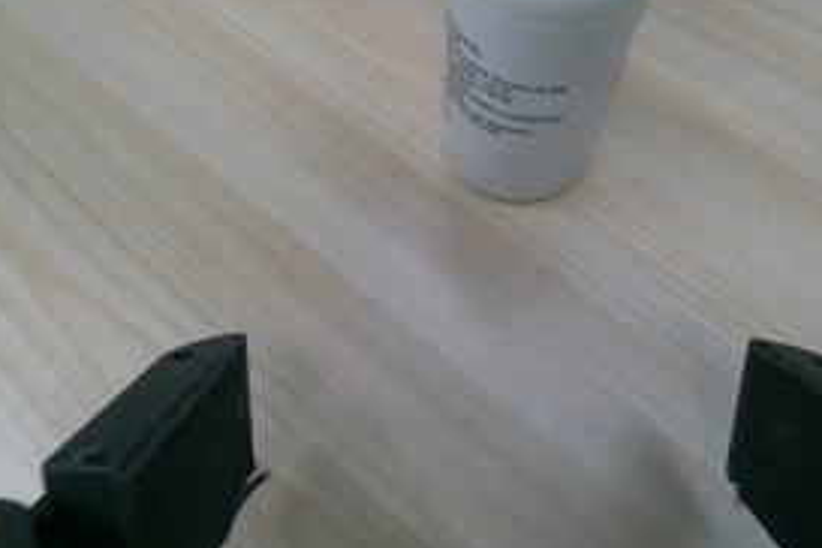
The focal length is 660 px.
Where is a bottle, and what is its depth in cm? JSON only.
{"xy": [546, 13], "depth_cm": 9.3}
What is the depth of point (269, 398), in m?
0.12
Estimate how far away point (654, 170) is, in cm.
13.9
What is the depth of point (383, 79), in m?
0.15
